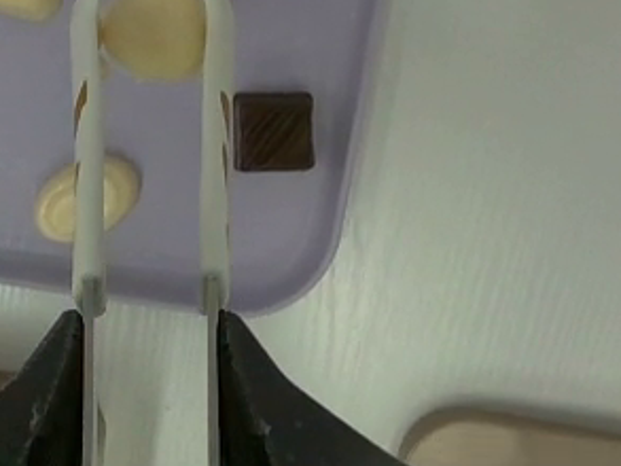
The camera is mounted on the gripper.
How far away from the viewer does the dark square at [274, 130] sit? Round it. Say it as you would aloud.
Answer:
twenty-eight centimetres
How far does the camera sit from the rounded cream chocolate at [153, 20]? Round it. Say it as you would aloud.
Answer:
nineteen centimetres
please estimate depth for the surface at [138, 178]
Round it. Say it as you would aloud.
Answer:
twenty-eight centimetres
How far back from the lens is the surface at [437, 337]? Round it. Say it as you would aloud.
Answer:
thirty-one centimetres
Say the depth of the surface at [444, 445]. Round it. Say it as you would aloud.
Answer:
thirty-two centimetres
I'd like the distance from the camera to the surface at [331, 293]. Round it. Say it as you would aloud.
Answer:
thirty centimetres
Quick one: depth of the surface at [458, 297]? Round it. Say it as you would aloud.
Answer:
thirty-one centimetres
